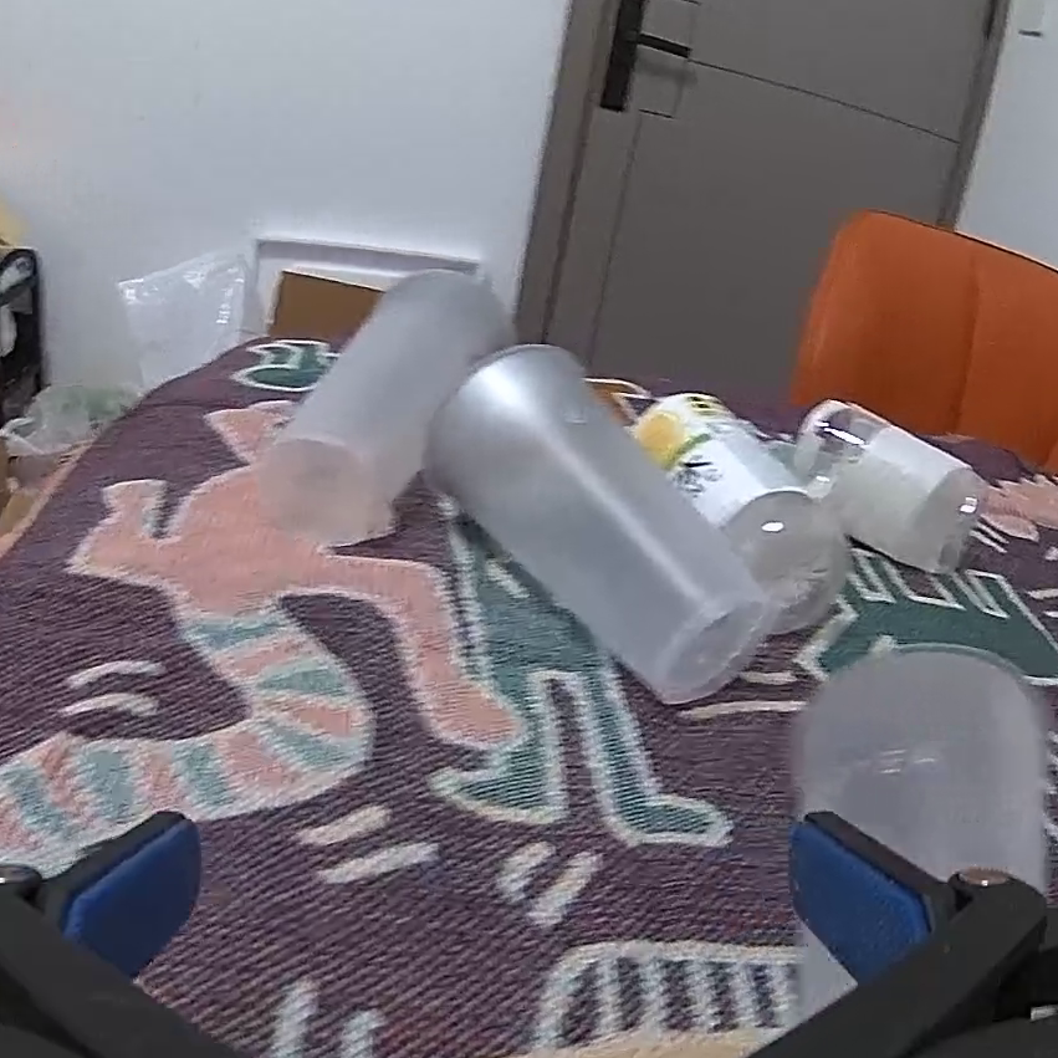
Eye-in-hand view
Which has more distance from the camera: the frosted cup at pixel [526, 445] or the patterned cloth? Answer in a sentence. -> The frosted cup is further away.
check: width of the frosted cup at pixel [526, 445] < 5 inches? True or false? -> true
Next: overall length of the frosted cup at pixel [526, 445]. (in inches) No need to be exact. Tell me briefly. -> 6 inches or so.
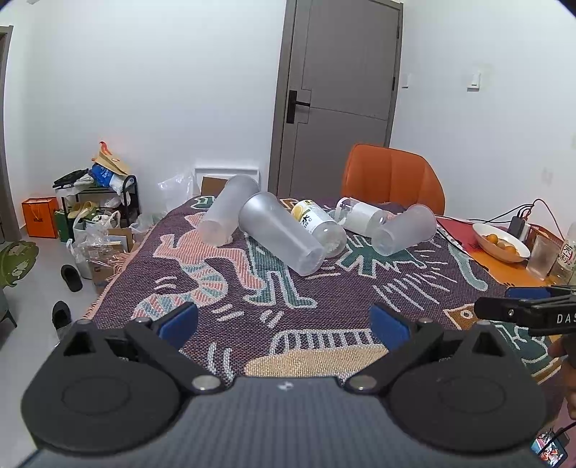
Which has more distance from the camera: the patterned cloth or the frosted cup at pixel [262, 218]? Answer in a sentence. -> The frosted cup is further away.
